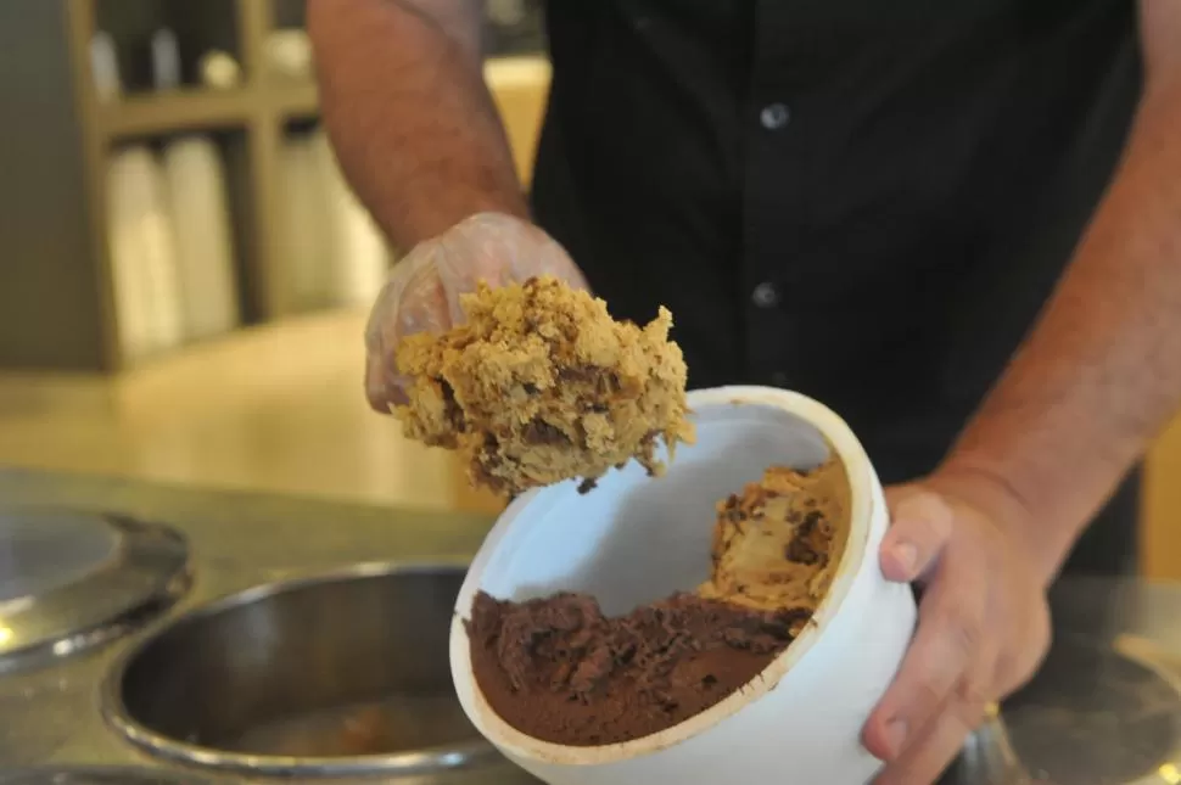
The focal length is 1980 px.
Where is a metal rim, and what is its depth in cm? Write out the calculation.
Pixel: (286, 763)
Edge pixels: (100, 690), (494, 749)
Apparent size = √((494 − 100)² + (749 − 690)²) = 398 px
Actual size ≈ 20.3 cm
Depth = focal length × actual size ÷ apparent size = 1980 × 20.3 ÷ 398 = 101.0 cm
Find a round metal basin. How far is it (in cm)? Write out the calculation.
Pixel: (307, 678)
Edge pixels: (102, 696), (446, 667)
Apparent size = √((446 − 102)² + (696 − 667)²) = 345 px
Actual size ≈ 21.4 cm
Depth = focal length × actual size ÷ apparent size = 1980 × 21.4 ÷ 345 = 122.8 cm
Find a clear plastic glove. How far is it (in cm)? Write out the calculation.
Pixel: (443, 286)
Edge pixels: (365, 364), (533, 225)
Apparent size = √((533 − 365)² + (364 − 225)²) = 218 px
Actual size ≈ 10.9 cm
Depth = focal length × actual size ÷ apparent size = 1980 × 10.9 ÷ 218 = 99.0 cm
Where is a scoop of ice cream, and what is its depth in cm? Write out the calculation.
Pixel: (546, 387)
Edge pixels: (399, 370), (684, 394)
Apparent size = √((684 − 399)² + (394 − 370)²) = 286 px
Actual size ≈ 12.7 cm
Depth = focal length × actual size ÷ apparent size = 1980 × 12.7 ÷ 286 = 87.9 cm
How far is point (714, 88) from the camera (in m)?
1.29
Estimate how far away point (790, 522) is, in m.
0.94
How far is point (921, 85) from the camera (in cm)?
126.8
